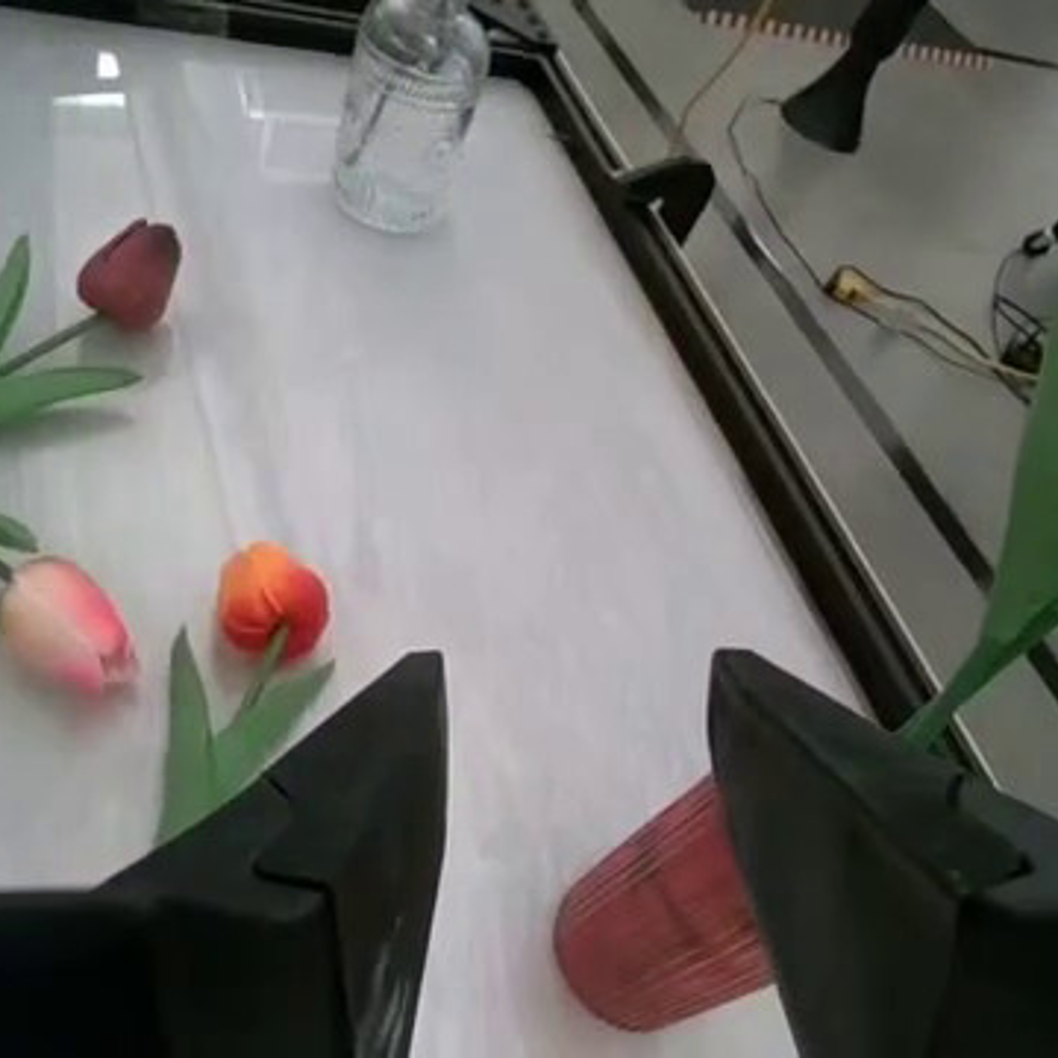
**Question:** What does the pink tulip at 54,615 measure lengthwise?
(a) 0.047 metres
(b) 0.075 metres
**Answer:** (a)

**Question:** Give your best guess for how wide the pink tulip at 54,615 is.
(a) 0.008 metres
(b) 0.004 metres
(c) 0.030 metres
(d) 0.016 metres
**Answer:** (c)

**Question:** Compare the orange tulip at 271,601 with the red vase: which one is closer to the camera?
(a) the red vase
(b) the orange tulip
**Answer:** (a)

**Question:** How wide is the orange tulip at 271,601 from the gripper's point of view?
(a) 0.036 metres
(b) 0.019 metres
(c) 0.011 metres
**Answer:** (a)

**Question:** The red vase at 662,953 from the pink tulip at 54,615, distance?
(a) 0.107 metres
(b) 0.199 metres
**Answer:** (b)

